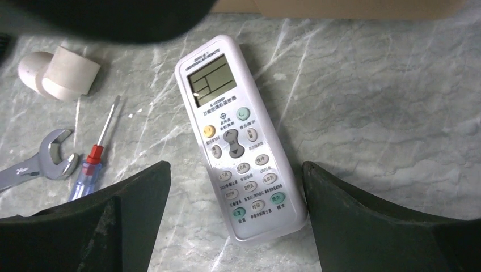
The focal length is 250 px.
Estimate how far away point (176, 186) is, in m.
0.19
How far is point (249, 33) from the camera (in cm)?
17.9
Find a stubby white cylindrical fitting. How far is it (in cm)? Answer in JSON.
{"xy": [62, 74], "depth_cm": 20.4}
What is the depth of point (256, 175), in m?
0.14
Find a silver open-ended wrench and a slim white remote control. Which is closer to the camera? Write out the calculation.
Silver open-ended wrench: at (34, 164), depth ≈ 24.1 cm
Slim white remote control: at (238, 136), depth ≈ 15.0 cm
Comparison: 15.0 < 24.1
Closer: slim white remote control
